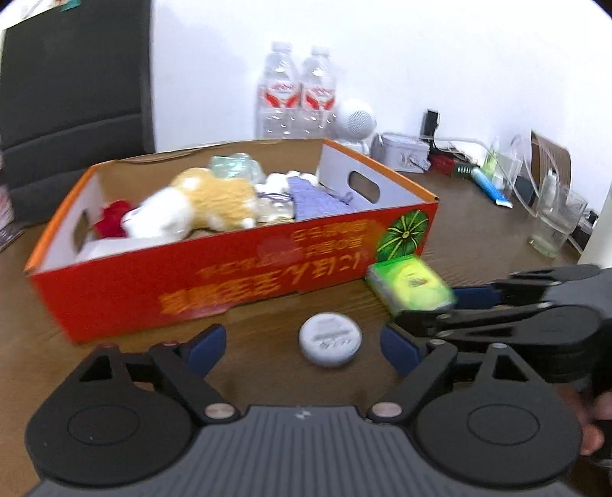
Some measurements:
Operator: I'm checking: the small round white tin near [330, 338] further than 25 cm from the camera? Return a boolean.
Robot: False
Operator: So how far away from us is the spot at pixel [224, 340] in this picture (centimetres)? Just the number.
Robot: 13.6
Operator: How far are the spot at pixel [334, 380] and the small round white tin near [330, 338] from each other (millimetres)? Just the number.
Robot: 28
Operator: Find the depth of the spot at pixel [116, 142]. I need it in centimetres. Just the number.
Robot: 29.1
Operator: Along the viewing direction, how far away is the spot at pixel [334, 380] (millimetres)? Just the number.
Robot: 164
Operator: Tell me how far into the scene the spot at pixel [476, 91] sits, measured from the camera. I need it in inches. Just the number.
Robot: 21.8
